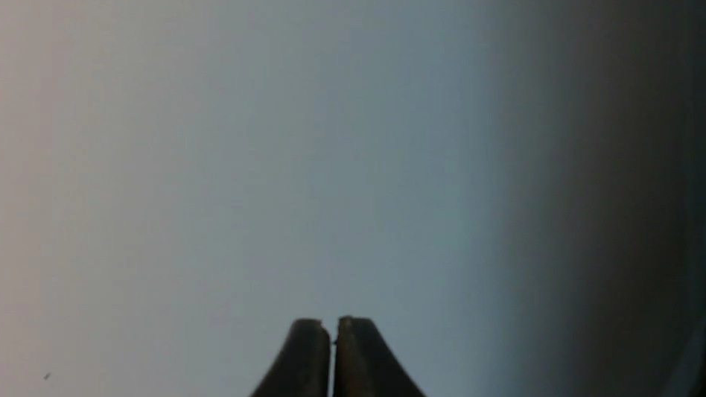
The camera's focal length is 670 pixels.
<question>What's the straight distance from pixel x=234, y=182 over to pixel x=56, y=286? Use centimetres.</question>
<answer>Roughly 13.3 centimeters in a straight line.</answer>
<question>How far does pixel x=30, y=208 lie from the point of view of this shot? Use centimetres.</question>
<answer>Around 35.4 centimeters.</answer>
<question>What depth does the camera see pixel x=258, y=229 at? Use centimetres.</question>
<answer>Pixel x=258, y=229 sits about 47.1 centimeters away.</answer>
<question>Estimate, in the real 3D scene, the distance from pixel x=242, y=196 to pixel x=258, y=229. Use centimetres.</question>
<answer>Somewhere around 2.8 centimeters.</answer>
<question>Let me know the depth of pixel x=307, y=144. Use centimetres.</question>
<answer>The depth is 49.7 centimeters.</answer>
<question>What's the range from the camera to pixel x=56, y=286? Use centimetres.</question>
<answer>That's 36.8 centimeters.</answer>
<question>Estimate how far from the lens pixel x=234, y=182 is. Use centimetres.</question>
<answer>45.1 centimeters.</answer>
